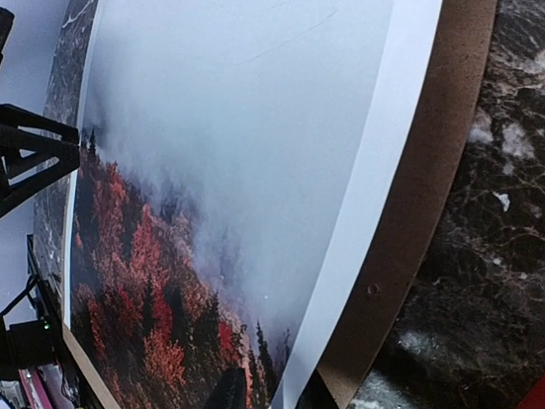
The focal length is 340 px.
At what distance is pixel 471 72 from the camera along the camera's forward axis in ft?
0.258

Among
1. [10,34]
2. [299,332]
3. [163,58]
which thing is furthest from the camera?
[10,34]

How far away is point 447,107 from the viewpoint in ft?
0.275

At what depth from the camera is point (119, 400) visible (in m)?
0.230

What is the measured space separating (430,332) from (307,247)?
4.9cm

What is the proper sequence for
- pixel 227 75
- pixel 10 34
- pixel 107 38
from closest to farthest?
pixel 227 75 < pixel 107 38 < pixel 10 34

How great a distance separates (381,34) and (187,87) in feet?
0.318

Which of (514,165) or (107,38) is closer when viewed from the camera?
(514,165)

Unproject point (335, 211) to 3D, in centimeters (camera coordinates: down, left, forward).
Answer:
(0.2, -2.0, 10.6)

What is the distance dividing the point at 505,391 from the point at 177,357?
6.06 inches

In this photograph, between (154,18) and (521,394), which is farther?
(154,18)

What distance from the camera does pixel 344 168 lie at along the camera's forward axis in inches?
4.07

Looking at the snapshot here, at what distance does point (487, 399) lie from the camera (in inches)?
2.97

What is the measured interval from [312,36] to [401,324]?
10.1 cm

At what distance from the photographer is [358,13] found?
0.321 ft

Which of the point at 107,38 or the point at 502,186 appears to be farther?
the point at 107,38

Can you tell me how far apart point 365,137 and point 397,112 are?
13 mm

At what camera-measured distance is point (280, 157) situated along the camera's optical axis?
4.68 inches

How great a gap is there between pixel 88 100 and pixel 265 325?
0.785 ft

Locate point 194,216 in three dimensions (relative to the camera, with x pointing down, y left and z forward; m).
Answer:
(0.006, 0.035, 0.151)

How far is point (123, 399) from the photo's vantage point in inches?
8.82

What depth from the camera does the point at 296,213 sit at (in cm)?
11.5

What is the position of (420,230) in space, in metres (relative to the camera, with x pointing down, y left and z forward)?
(0.007, -0.043, 0.091)
